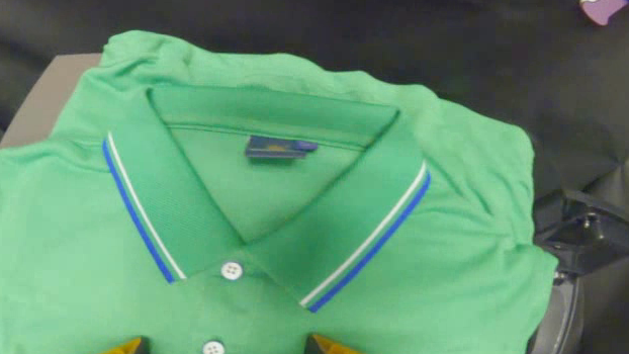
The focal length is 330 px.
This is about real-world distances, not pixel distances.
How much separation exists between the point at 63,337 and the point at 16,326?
3.0cm

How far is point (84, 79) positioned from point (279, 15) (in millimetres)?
446

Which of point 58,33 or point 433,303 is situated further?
point 58,33

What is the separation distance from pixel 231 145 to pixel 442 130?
0.135 meters

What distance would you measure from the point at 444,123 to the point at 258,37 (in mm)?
483

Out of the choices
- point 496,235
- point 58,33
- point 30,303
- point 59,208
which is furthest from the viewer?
point 58,33

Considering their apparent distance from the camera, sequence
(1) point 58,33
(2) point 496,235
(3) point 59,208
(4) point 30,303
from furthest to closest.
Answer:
(1) point 58,33, (2) point 496,235, (3) point 59,208, (4) point 30,303

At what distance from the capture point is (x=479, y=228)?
17.3cm

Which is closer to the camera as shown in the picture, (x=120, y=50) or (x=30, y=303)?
(x=30, y=303)

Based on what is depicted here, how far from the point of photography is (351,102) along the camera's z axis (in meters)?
0.181

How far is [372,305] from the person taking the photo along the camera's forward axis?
0.136 m

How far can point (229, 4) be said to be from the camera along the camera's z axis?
0.474 metres

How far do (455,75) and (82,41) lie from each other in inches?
31.58

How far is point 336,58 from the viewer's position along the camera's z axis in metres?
0.639

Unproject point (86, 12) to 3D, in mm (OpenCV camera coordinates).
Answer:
(-376, -375, 413)

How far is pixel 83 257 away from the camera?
0.116 m

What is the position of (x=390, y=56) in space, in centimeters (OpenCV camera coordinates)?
(17.4, -29.0, 62.8)

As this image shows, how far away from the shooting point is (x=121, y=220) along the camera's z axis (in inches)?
5.07

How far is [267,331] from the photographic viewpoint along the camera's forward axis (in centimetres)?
12.1

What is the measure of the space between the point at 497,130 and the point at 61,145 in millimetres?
293

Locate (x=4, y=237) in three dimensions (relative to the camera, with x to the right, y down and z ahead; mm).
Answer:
(-157, 31, 108)

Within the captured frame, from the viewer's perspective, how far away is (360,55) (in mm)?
629

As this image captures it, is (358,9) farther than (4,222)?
Yes
